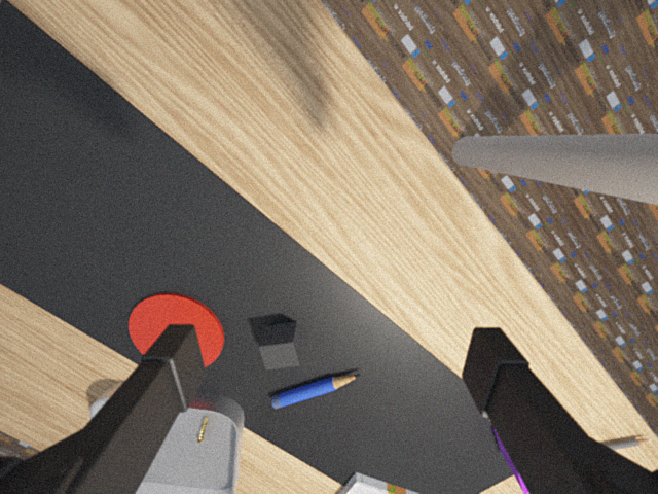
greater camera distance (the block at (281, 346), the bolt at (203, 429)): the bolt
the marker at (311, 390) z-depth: 303 millimetres
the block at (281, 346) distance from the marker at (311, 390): 83 millimetres
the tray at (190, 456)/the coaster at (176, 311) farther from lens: the tray
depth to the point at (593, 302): 1134 millimetres
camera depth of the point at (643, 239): 1035 millimetres
